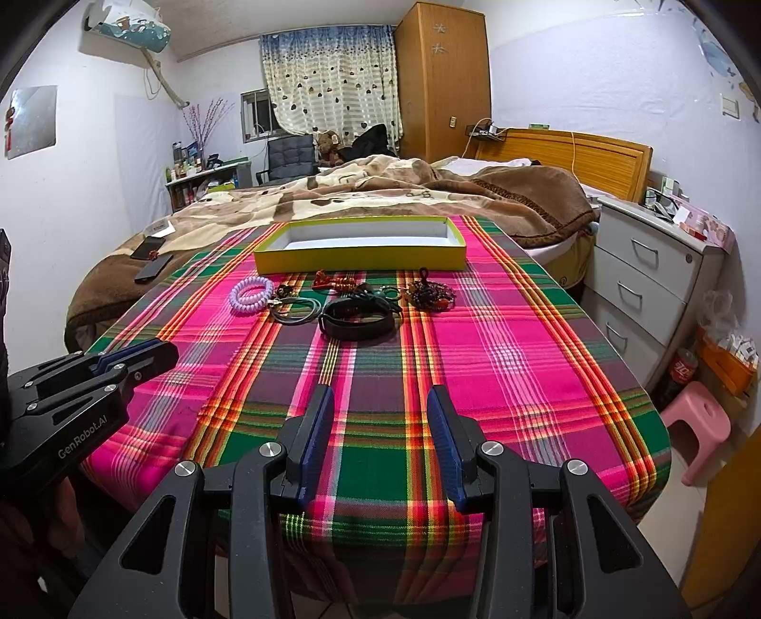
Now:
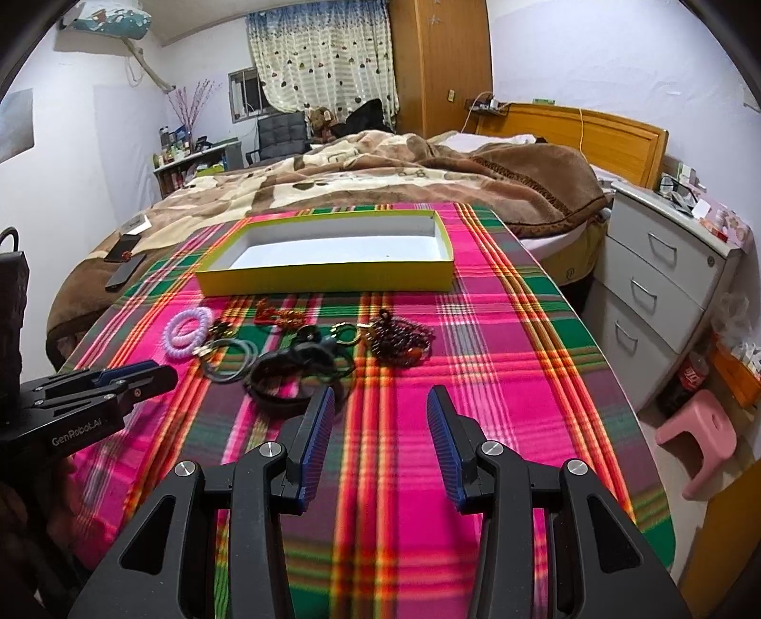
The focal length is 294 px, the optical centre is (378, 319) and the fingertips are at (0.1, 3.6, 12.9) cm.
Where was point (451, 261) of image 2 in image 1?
[463, 248]
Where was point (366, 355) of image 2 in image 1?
[408, 305]
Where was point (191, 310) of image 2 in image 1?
[255, 279]
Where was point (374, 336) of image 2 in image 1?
[413, 291]
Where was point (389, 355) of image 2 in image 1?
[425, 302]
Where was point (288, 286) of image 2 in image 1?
[335, 266]
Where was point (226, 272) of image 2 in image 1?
[283, 252]
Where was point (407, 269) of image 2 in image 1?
[429, 251]
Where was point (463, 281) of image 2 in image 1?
[473, 265]
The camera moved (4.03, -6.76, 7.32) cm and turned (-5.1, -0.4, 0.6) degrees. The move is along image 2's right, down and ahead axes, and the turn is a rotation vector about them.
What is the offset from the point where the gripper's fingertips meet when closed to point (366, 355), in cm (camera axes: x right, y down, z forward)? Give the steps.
Same point in image 1: (408, 305)
Lens distortion: small
Without the rotation = (408, 305) rotated by (5.1, 0.4, -0.6) degrees = (410, 278)
Disparity in y = 278 - 355 = -77 px
Pixels from centre = 278 - 319 = -41 px
Depth = (focal length * move down - pixels from centre * move ahead) / disparity = (294 * (-6.76) - (-41) * 7.32) / (-77) = (-1987.44 - (-300.12)) / (-77) = -1687.32 / (-77) = 21.9 cm
Right of the camera = (x - centre x) * depth / focal length = (366 - 378) * 21.9 / 294 = -0.9 cm
Down from the camera = (y - centre y) * depth / focal length = (355 - 319) * 21.9 / 294 = 2.7 cm
From the fingertips = (right, down, depth) - fingertips = (-0.9, 2.7, 21.9) - (0.1, 3.6, 12.9) = (-1.0, -0.9, 9.0) cm
Between the fingers? no
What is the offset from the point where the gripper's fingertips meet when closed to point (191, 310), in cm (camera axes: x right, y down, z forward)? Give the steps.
Same point in image 1: (255, 279)
Lens distortion: too large to triangulate
Depth ≈ 26.0 cm
Right of the camera ≈ -19.4 cm
Down from the camera ≈ -1.0 cm
From the fingertips = (right, down, depth) - fingertips = (-19.4, -1.0, 26.0) - (0.1, 3.6, 12.9) = (-19.5, -4.6, 13.1) cm
Between the fingers? no
